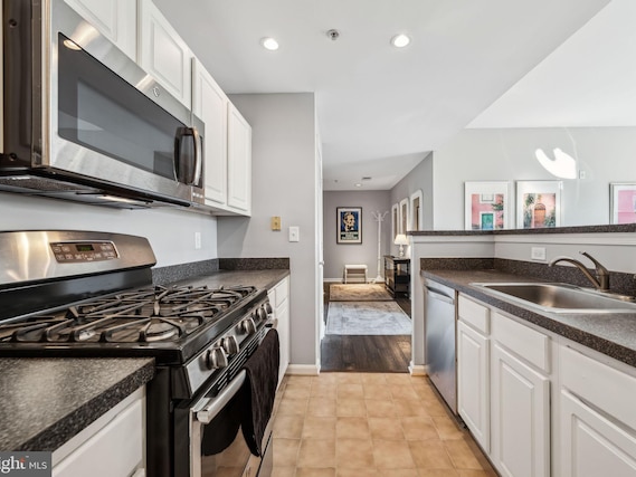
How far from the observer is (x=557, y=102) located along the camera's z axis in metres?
3.43

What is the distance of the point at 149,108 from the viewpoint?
116 centimetres

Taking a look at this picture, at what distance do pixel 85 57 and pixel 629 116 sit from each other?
564 cm

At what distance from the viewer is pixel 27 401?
1.71 feet

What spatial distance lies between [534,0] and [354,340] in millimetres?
3051

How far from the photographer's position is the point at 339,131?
12.1 feet

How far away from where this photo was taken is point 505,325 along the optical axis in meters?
1.29

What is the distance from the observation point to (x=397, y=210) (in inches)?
289

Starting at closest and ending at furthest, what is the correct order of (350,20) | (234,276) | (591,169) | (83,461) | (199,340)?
(83,461) < (199,340) < (350,20) < (234,276) < (591,169)

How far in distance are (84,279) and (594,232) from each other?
90.5 inches

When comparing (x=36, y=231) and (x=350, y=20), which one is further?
(x=350, y=20)

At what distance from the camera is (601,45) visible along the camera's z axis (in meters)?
2.32

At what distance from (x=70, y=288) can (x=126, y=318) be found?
1.33 ft

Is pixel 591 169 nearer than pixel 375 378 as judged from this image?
No

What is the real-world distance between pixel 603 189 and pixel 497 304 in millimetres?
4442

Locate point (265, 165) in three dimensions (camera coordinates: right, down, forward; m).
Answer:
(-0.43, -0.60, 2.62)

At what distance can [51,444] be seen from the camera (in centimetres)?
45

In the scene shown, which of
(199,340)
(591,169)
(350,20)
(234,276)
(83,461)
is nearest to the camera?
(83,461)

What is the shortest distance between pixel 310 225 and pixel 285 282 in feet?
1.67

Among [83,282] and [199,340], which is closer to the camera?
[199,340]

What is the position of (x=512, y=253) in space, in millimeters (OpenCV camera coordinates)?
(1440, 107, 2250)

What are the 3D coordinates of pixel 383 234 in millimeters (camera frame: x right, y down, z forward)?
(1797, -122, 8386)

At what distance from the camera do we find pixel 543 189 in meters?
4.29
